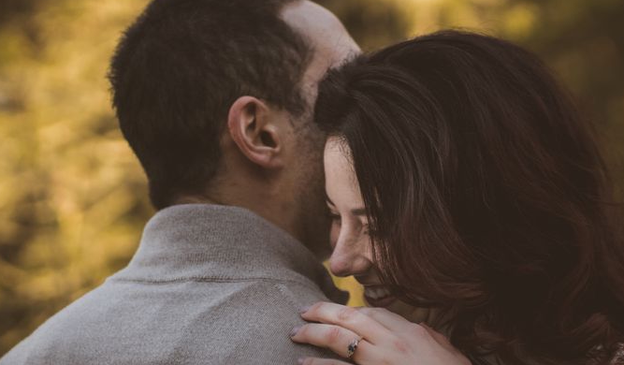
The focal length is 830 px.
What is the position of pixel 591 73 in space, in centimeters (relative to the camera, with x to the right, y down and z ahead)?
(526, -205, 1537)

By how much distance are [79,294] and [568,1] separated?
31.7 feet

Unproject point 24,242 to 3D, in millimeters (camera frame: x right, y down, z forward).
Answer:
(-3495, 741, 10376)

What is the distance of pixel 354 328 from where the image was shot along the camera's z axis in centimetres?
155

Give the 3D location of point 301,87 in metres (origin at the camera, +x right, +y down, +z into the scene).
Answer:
(-0.02, -0.24, 2.08)

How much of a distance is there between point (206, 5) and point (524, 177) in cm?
90

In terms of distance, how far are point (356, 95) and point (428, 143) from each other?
22 centimetres

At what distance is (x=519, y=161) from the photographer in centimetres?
183

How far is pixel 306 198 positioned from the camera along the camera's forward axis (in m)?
2.09

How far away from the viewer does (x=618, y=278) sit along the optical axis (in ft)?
6.54

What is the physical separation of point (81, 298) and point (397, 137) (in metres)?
0.77

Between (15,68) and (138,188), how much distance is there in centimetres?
192

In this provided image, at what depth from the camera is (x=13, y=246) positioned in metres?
10.8

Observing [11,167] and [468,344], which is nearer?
[468,344]

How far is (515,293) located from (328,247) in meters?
0.55

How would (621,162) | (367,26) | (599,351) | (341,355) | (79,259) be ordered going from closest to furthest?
(341,355) → (599,351) → (621,162) → (79,259) → (367,26)

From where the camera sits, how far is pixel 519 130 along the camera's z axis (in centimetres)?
184

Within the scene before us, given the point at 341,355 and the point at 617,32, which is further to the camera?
the point at 617,32

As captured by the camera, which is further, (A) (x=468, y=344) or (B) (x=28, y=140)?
(B) (x=28, y=140)

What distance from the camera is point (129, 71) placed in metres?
2.14

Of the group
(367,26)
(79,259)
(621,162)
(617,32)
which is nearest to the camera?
(621,162)

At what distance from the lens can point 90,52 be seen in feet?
31.9

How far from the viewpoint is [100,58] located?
32.3ft
